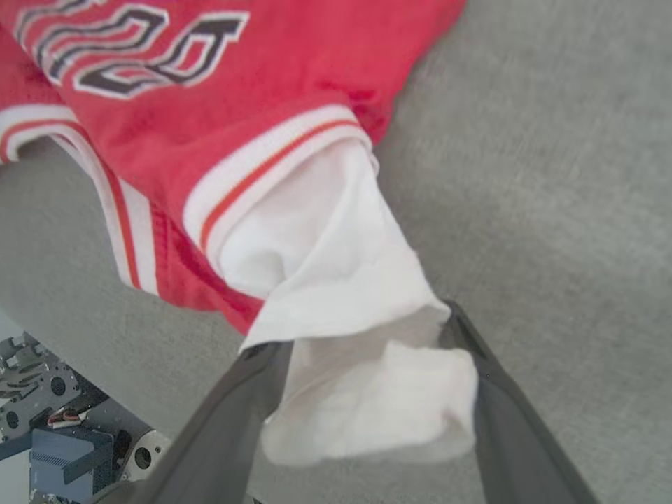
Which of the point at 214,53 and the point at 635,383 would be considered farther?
the point at 214,53

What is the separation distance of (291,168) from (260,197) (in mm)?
12

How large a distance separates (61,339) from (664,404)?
0.925 feet

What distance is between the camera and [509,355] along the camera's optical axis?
129 mm

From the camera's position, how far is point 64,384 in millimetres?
432

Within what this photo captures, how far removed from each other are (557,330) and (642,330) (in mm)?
28

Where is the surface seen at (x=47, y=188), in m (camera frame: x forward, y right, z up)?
(0.198, -0.160, 0.035)

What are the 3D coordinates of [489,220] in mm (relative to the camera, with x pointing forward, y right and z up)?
(129, 58, 12)

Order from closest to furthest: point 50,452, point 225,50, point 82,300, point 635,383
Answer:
point 635,383
point 225,50
point 82,300
point 50,452

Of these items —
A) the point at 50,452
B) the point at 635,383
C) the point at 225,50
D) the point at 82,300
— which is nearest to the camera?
the point at 635,383

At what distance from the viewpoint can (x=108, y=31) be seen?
5.89 inches

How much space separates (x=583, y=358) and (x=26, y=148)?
29.5 centimetres

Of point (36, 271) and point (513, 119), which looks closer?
point (513, 119)

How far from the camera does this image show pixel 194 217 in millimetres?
100

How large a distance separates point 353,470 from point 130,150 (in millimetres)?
152

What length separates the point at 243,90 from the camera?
13.5cm

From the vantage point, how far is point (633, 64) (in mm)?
115

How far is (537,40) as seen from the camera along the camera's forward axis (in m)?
0.12

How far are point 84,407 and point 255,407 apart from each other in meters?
0.49

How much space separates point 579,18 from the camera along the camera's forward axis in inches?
4.71

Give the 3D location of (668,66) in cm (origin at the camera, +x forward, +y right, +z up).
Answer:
(11.2, 11.8, 6.6)

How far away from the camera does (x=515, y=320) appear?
0.13 m

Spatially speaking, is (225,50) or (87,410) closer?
(225,50)
